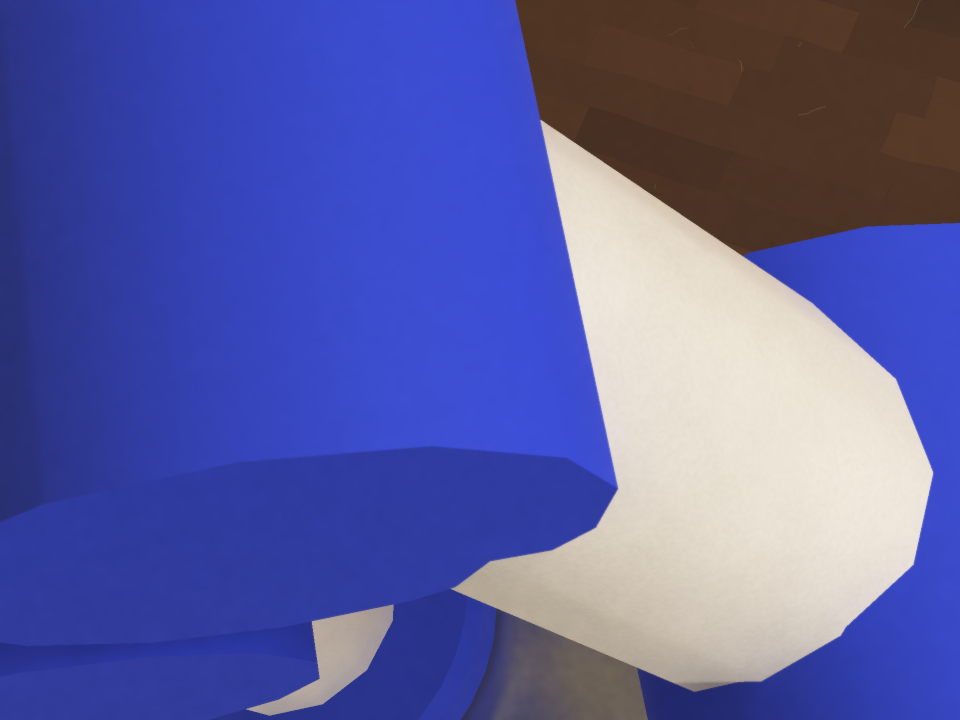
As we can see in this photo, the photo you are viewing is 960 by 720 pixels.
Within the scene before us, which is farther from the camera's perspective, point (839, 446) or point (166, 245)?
point (839, 446)

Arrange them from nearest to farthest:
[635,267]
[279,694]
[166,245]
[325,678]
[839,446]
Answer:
[166,245] → [635,267] → [839,446] → [279,694] → [325,678]

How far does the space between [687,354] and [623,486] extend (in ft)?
0.066

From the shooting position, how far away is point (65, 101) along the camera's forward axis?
0.165 m

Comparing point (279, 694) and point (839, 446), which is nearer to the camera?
point (839, 446)

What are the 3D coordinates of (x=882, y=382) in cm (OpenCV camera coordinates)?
(6.4, 0.4, 24.7)

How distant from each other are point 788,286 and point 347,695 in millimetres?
216

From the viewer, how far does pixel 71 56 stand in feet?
0.547

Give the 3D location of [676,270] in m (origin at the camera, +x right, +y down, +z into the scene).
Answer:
(0.027, -0.013, 0.217)

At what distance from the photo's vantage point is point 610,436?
206mm

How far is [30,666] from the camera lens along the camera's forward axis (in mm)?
231

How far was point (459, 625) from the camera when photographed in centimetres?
42.7

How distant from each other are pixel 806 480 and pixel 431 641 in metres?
0.217

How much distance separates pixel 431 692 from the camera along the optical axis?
422 mm

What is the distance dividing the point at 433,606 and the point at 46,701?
182 mm

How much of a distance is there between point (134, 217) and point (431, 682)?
0.284 meters

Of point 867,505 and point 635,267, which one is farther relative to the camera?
point 867,505

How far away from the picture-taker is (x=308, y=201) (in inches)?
6.39

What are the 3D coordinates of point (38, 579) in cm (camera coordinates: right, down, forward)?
(-5.1, 2.5, 17.9)

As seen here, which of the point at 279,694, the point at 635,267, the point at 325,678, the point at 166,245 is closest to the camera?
the point at 166,245

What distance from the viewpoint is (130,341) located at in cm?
15.5

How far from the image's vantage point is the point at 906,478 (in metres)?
0.241
